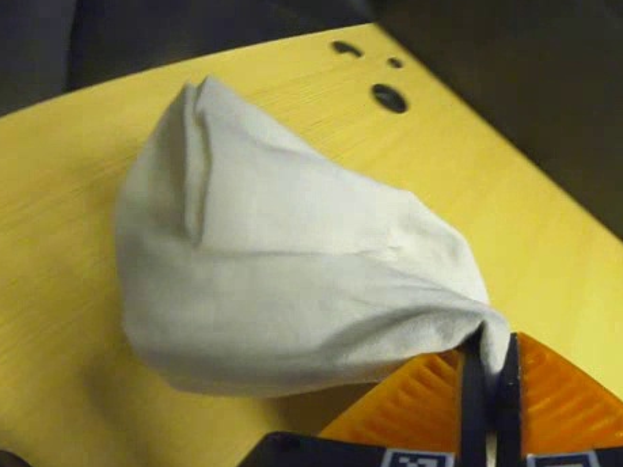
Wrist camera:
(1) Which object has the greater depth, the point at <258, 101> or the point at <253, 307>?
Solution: The point at <258, 101>.
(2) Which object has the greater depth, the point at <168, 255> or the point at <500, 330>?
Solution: The point at <168, 255>.
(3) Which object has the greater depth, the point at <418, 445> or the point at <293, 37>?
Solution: The point at <293, 37>.
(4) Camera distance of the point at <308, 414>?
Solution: 27.3 centimetres.
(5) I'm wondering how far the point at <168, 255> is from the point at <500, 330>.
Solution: 11.3 centimetres.
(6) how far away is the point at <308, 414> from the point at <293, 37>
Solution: 53.6 centimetres.
